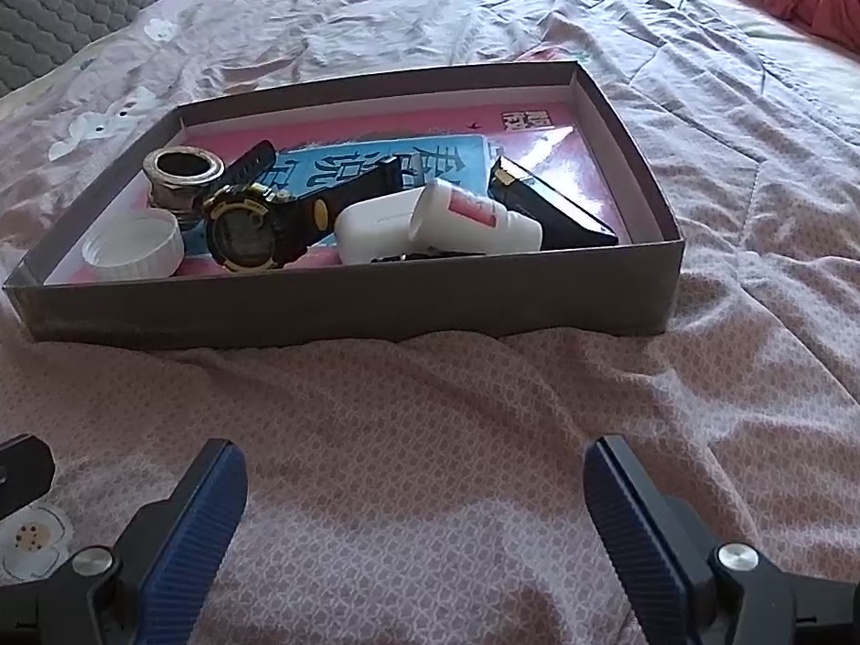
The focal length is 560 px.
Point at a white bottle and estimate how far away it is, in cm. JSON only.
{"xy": [452, 220], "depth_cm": 20.1}
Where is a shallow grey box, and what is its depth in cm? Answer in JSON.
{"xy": [615, 290], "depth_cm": 19.5}
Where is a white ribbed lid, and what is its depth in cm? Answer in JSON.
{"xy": [137, 245], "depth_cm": 24.0}
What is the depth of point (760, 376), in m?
0.17
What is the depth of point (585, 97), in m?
0.34
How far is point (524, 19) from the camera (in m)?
0.56
